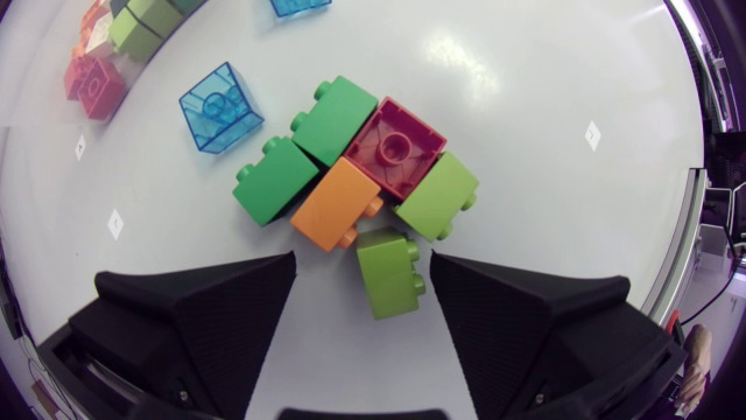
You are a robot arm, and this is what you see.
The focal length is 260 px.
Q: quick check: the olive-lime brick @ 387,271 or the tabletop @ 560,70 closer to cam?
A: The olive-lime brick sits closer.
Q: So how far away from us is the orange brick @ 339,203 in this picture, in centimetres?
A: Depth: 9.6 centimetres.
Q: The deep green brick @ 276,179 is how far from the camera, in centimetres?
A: Its depth is about 9.5 centimetres.
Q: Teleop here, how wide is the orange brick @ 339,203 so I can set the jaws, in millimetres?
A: Just about 19 millimetres.
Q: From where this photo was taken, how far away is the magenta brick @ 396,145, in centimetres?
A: Depth: 11.0 centimetres.
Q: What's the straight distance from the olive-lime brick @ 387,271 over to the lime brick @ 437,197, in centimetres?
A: That's roughly 3.4 centimetres.
